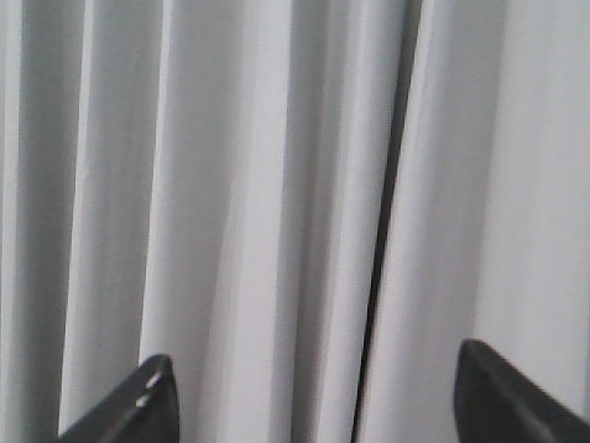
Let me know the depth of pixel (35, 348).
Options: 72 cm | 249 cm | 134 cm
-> 72 cm
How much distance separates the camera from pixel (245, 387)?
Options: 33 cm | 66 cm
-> 66 cm
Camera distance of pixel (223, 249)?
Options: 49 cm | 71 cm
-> 71 cm
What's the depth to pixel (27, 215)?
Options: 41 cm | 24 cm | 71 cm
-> 71 cm
